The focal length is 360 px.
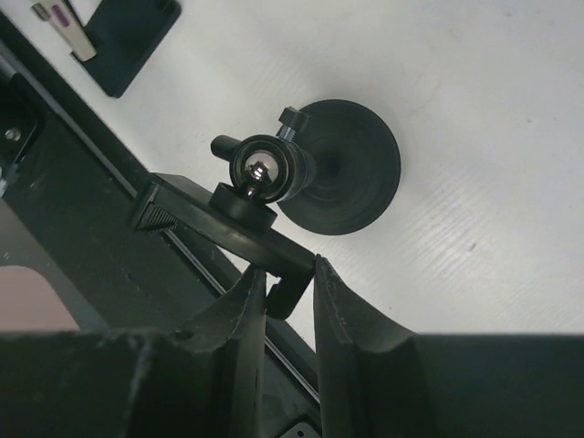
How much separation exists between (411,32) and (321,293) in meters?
0.252

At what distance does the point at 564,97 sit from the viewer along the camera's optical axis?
251mm

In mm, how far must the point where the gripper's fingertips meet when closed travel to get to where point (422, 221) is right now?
178

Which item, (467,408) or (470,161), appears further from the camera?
(470,161)

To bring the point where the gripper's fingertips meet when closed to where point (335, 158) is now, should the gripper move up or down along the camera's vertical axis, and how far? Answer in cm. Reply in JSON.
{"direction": "up", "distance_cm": 7.1}

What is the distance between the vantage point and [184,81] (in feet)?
1.097

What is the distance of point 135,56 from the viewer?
0.339 metres

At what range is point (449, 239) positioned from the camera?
286 millimetres

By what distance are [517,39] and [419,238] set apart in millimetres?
161

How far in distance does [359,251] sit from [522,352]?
0.914ft

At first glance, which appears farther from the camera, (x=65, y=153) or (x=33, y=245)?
(x=33, y=245)

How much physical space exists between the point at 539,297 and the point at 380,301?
0.120 meters

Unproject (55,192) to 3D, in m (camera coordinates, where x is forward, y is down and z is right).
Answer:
(0.393, -0.035, -0.265)

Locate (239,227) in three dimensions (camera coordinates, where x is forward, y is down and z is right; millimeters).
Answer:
(136, 1, -20)

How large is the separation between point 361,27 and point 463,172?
141 millimetres

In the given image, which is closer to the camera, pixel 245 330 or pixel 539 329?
pixel 245 330

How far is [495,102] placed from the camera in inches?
10.37

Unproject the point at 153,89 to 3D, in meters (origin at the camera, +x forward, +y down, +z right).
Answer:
(0.345, -0.131, -0.136)

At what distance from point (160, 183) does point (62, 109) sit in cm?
34.0

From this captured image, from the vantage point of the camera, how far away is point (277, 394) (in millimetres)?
348

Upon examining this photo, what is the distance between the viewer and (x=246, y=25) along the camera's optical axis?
1.016ft

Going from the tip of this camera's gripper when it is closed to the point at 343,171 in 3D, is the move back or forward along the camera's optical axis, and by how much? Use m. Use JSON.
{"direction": "forward", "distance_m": 0.140}

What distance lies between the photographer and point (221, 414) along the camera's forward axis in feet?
0.206

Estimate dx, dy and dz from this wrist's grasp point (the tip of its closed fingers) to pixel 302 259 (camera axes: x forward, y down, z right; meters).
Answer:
(-0.012, -0.004, 0.005)

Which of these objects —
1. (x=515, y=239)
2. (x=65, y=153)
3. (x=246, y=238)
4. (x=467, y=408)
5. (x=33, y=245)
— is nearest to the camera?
(x=467, y=408)

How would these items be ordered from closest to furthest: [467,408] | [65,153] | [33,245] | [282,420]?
[467,408], [282,420], [65,153], [33,245]

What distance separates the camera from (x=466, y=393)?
0.030m
